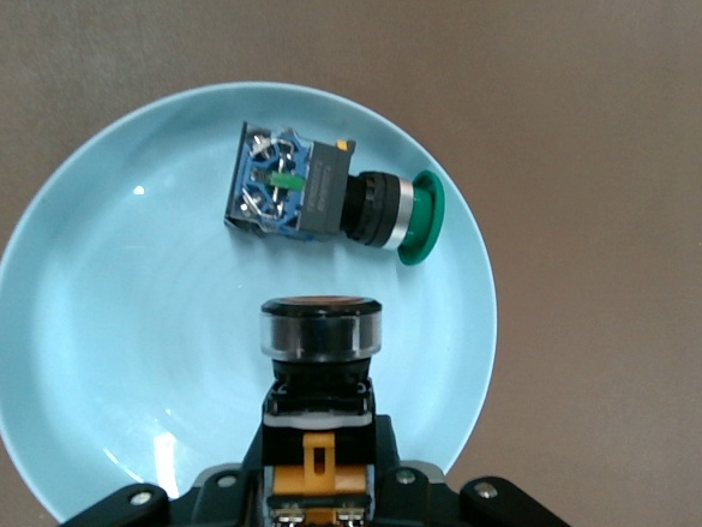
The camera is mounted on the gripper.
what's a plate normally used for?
it's normally used for serving or holding food.
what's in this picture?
a light blue plate on a brown surface with a green push-button switch lying on it, and another switch with an orange part held by a black gripper in front.
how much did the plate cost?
there's no way to tell the plate's price from the photo.
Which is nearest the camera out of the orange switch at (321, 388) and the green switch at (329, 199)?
orange switch
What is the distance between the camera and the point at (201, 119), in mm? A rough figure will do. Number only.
168
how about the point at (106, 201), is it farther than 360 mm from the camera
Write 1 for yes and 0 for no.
0
